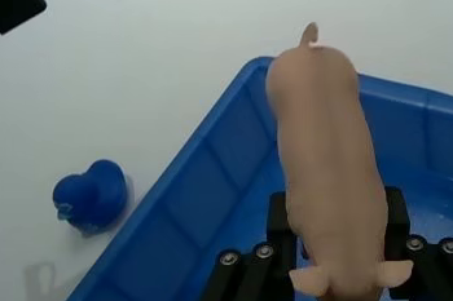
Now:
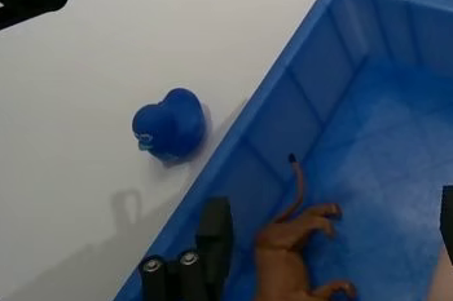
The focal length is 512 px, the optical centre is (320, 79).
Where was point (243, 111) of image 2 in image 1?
[161, 178]
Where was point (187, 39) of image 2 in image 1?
[115, 113]
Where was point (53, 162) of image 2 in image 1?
out of view
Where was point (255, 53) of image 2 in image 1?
[181, 127]
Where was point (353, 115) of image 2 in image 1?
[269, 185]
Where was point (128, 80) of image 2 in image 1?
[54, 152]
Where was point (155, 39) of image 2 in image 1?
[85, 113]
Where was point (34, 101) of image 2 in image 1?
out of view
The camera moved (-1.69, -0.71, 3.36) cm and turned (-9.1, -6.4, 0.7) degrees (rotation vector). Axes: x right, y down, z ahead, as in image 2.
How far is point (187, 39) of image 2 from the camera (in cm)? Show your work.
Same point in image 1: (115, 113)
Lens distortion: small
With the camera's turn undone = (115, 113) rotated by (9.1, 6.4, -0.7) degrees = (179, 34)
Shift in x = 179 − 187 = -8 px, too small to triangulate
Estimated depth ≈ 43.1 cm
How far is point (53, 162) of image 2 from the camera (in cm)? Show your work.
Same point in image 1: out of view, so can't triangulate
Estimated depth ≈ 40.0 cm
